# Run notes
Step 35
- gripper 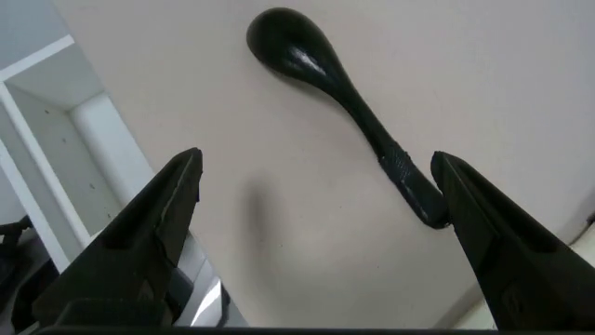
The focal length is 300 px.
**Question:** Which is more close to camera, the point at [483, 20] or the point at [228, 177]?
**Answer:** the point at [228, 177]

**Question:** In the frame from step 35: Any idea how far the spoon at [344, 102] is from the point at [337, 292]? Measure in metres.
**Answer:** approximately 0.098 m

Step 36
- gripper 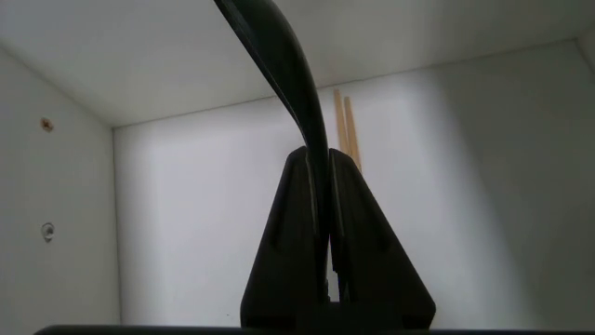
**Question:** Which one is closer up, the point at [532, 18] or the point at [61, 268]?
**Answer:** the point at [61, 268]

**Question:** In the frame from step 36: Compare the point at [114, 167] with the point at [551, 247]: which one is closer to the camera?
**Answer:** the point at [551, 247]

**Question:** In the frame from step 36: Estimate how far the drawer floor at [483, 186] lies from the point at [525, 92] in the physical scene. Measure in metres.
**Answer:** approximately 0.088 m

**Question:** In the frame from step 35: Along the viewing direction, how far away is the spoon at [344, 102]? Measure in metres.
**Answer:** approximately 0.161 m

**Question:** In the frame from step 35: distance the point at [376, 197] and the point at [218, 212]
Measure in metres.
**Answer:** approximately 0.083 m

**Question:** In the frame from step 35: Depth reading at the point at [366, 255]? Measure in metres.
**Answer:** approximately 0.156 m

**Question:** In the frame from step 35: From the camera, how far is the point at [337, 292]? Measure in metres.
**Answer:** approximately 0.151 m

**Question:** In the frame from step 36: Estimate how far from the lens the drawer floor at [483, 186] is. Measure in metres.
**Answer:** approximately 0.214 m

